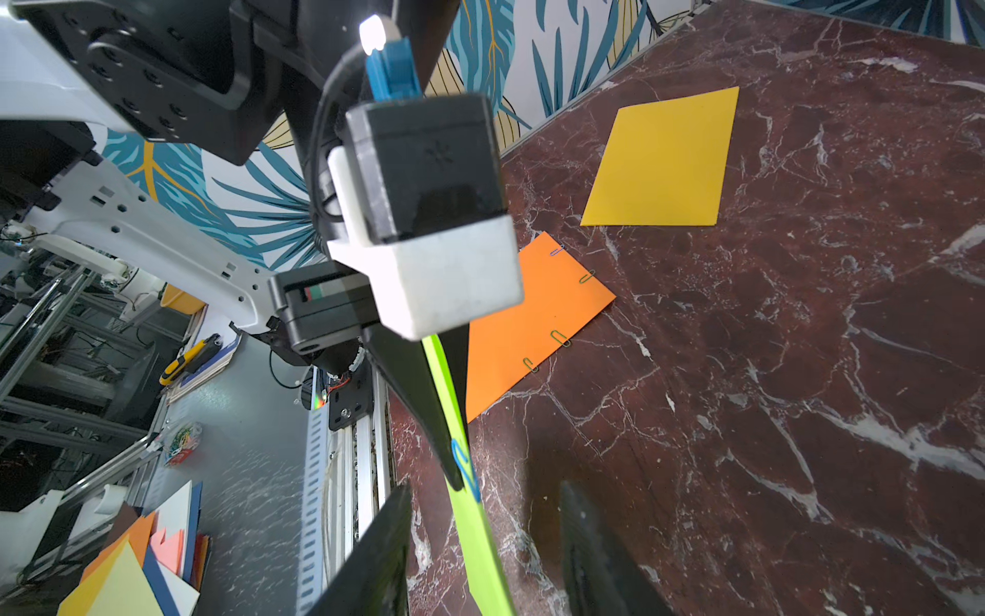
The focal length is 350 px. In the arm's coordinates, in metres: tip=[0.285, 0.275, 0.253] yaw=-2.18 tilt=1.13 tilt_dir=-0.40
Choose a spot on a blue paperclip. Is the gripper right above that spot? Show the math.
Blue paperclip: at (465, 468)
Going straight down, the gripper lands at: (611, 548)
Offset right in the image ≈ -0.028 m
Offset up in the image ≈ 0.017 m
Image right, in the arm's axes = (cos(yaw), sin(yaw)) = (cos(-2.18), sin(-2.18)) = (-0.572, -0.820)
Image up, in the arm's axes = (-sin(yaw), cos(yaw)) = (0.820, -0.572)
Move = offset right × image right + offset up × image up = -0.028 × (-0.572, -0.820) + 0.017 × (0.820, -0.572) = (0.030, 0.013) m
Goal = tip + move = (0.285, 0.275) + (0.030, 0.013) = (0.315, 0.288) m
Length of the move = √(0.030² + 0.013²) = 0.033 m
Lined up (within 0.02 m)? 0.033 ≥ 0.02, so no
